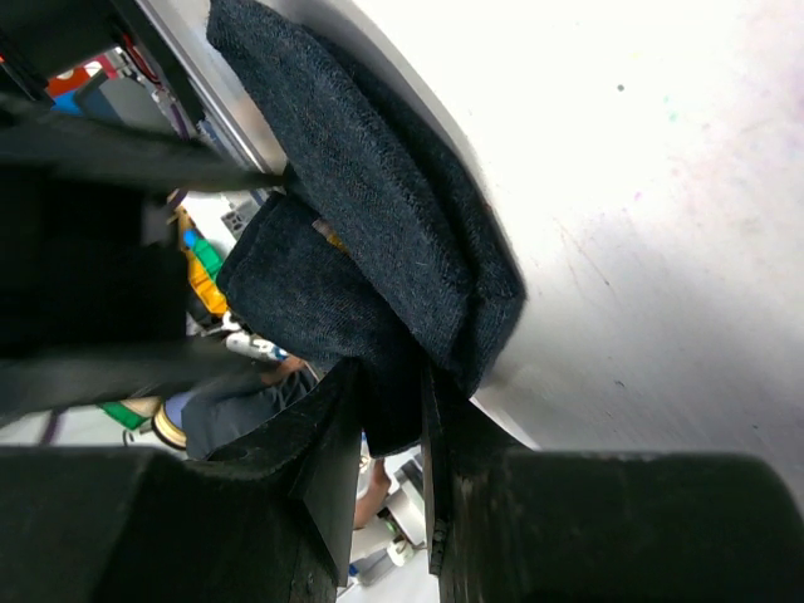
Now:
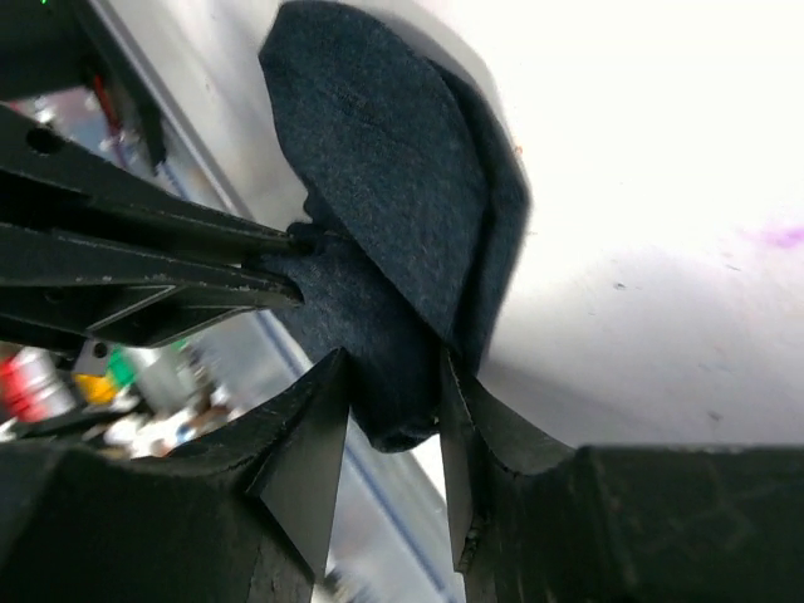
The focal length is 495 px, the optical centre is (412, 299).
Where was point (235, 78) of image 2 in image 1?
hidden
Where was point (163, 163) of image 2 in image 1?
[203, 121]
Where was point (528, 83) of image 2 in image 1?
[489, 134]
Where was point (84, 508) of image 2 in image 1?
on the gripper
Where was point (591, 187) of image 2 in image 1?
[580, 276]
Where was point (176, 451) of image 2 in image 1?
on the gripper
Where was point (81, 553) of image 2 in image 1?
on the gripper
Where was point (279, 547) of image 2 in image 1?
on the gripper
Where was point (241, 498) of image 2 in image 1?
on the gripper
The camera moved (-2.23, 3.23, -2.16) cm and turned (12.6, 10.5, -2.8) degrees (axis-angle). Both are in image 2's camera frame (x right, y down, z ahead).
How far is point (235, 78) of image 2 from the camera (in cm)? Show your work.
Same point in image 1: hidden, so can't triangulate
Estimated depth ~ 18.5 cm
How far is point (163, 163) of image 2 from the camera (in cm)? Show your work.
Same point in image 1: (203, 121)
Lens distortion: small
With the camera's turn undone = (203, 121) rotated by (-12.6, -10.5, 2.8) degrees = (109, 213)
Parallax in x = 109 - 163 = -54 px
Pixels from centre = 109 - 412 = -303 px
Depth = (focal length * move right - pixels from centre * move ahead) / parallax = (495 * (-2.23) - (-303) * (-2.16)) / (-54) = (-1103.85 - 654.48) / (-54) = -1758.33 / (-54) = 32.6 cm
